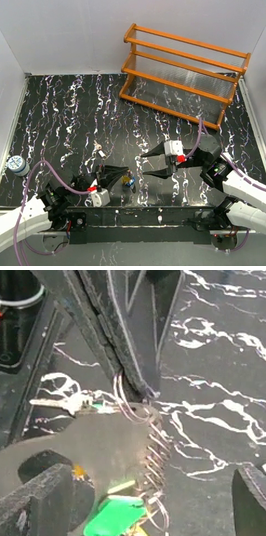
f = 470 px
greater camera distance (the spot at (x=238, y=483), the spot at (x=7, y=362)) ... The spot at (x=7, y=362)
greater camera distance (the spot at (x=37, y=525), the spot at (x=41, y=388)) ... The spot at (x=41, y=388)
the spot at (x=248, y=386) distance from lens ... 0.482 metres
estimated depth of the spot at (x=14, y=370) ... 0.439 metres
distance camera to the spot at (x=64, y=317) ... 0.494 metres
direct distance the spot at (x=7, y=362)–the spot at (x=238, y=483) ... 0.342 metres
